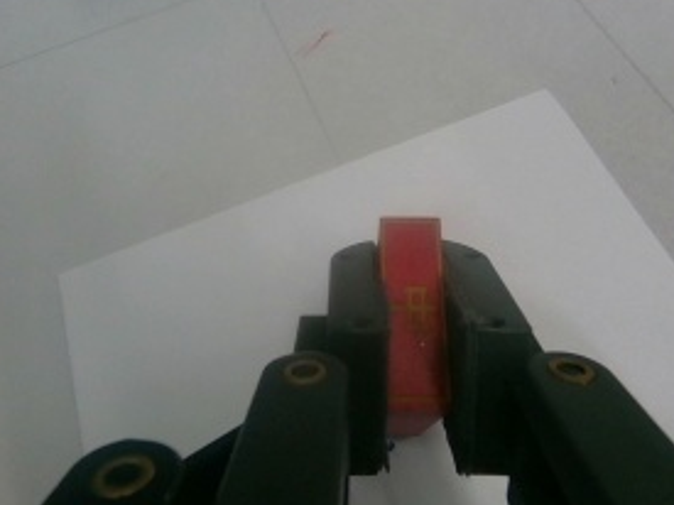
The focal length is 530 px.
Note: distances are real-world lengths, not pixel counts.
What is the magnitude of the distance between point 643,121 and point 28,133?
18.4cm

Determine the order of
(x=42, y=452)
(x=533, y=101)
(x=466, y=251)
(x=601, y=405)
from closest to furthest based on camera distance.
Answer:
(x=601, y=405)
(x=466, y=251)
(x=42, y=452)
(x=533, y=101)

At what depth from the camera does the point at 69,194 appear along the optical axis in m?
0.16

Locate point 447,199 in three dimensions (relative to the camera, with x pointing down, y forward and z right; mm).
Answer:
(-14, 142, 30)

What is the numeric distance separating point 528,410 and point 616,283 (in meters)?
0.07

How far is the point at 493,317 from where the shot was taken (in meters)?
0.08

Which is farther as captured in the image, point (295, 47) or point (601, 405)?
point (295, 47)

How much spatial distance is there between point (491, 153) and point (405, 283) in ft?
0.23

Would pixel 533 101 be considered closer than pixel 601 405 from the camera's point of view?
No

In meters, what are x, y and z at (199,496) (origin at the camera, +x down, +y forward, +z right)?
(0.029, 0.062, -0.016)

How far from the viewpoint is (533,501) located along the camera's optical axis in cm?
6.8

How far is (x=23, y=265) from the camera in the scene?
0.15 metres

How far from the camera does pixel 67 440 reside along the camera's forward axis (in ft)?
0.42

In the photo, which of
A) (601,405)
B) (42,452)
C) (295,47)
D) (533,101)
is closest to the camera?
(601,405)

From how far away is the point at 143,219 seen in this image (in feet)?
0.50

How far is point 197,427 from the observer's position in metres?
0.12

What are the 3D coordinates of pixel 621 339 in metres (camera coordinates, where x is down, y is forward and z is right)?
(0.020, 0.121, 0.066)

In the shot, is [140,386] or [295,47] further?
[295,47]

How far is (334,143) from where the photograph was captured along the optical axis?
0.507ft

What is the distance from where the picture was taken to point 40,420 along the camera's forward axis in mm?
131

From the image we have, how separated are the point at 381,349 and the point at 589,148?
0.330ft

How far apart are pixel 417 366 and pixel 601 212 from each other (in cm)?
7.9

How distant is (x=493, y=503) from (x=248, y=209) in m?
0.10
